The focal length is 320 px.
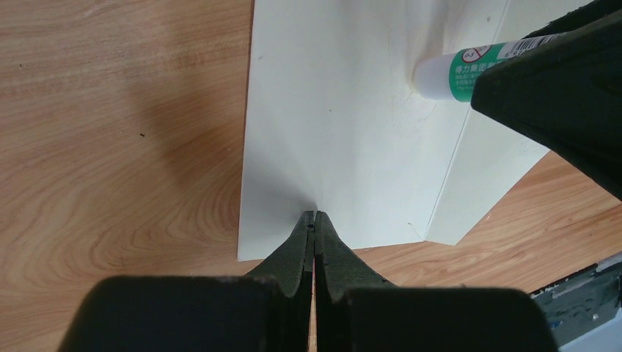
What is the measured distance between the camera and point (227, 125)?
12.1cm

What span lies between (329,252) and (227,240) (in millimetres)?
67

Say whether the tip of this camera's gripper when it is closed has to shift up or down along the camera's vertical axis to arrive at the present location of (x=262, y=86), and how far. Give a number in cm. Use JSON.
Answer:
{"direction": "up", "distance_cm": 5.2}

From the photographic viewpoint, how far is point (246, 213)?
0.140 m

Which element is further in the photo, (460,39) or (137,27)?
(460,39)

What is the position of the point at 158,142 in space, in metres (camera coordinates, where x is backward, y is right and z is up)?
(-0.114, -0.058, 0.013)

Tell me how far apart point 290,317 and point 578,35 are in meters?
0.088

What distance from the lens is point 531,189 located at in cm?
20.7

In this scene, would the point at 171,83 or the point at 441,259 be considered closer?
the point at 171,83

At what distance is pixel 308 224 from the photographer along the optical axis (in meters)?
0.123

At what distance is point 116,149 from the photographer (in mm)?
111

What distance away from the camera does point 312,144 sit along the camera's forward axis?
13.6cm

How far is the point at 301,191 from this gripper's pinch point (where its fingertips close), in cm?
1.4

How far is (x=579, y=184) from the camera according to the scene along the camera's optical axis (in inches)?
8.82

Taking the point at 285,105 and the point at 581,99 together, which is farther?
the point at 285,105

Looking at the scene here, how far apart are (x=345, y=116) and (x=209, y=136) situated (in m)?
0.056

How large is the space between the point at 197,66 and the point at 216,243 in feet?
0.249

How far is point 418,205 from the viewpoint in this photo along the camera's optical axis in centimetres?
17.7

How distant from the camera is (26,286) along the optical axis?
12.1 cm

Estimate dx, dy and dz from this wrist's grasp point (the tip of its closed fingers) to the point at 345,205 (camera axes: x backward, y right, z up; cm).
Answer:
(-1.0, 1.6, 0.4)

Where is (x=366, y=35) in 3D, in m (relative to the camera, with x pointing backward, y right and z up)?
(-0.122, 0.019, 0.055)

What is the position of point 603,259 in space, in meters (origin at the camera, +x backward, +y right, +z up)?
(-0.297, 0.272, -0.077)

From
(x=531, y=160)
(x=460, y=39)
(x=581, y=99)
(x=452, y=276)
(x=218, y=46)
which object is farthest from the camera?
(x=452, y=276)

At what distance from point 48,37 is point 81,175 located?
4.5cm

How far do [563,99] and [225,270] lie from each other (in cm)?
14.3

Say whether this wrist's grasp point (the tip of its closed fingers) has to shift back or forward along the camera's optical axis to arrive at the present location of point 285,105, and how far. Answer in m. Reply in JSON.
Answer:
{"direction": "back", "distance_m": 0.025}

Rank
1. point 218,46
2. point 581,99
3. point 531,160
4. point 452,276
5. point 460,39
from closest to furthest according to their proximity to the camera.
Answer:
point 581,99
point 218,46
point 460,39
point 531,160
point 452,276
